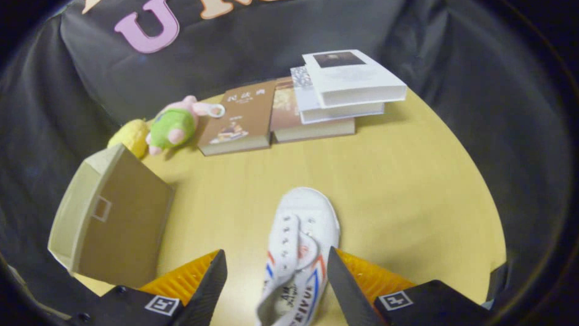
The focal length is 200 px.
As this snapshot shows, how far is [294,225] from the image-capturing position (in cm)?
23.3

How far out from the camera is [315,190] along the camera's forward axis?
269mm

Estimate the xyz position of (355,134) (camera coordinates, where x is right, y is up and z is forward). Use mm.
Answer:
(132, 66, 386)

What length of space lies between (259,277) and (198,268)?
18.4cm

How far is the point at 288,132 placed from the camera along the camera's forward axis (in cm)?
39.7

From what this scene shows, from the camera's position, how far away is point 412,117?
1.262 ft

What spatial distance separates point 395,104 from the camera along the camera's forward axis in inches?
16.57

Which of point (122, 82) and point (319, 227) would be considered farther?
point (122, 82)

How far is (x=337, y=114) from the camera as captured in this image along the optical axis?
365mm

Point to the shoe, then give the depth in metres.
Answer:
(298, 256), 0.208 metres

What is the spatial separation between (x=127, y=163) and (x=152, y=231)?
6.09 inches

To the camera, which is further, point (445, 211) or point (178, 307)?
point (445, 211)

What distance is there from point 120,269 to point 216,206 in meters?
0.23

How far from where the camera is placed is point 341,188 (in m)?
0.32

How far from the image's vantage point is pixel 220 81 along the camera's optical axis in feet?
2.35

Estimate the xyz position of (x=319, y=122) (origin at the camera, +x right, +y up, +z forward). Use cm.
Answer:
(5.7, 8.8, 37.6)

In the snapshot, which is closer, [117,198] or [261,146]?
[117,198]

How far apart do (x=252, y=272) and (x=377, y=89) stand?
399 millimetres
